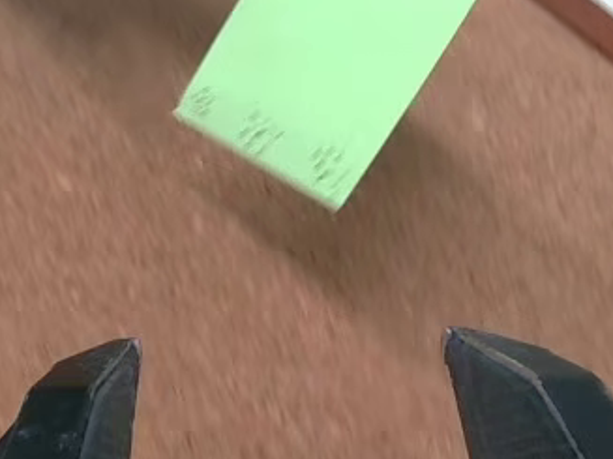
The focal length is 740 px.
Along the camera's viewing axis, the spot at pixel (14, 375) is 18.0 centimeters out.
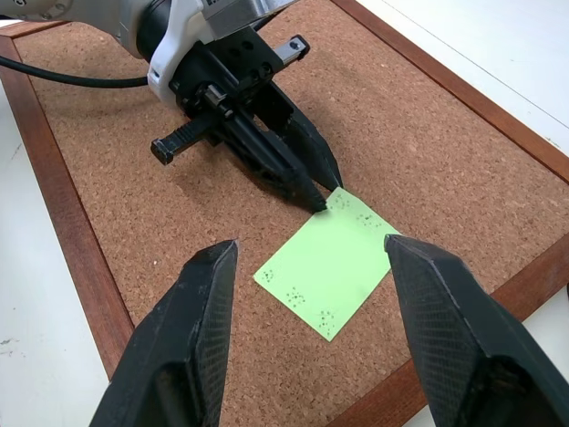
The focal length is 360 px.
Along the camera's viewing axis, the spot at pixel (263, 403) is 15.7 centimeters out.
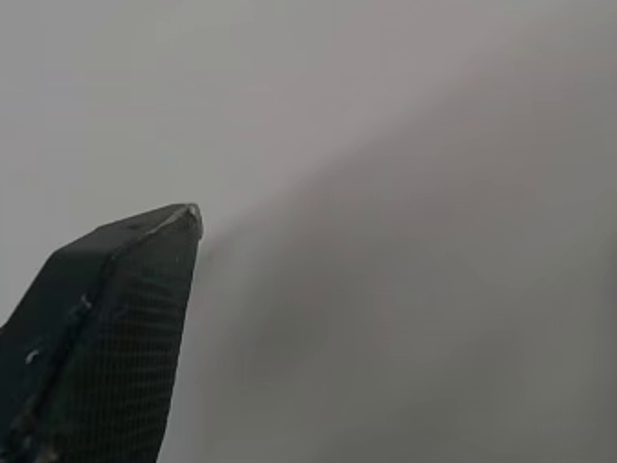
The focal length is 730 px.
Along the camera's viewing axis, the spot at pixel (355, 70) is 13.1 centimeters out.
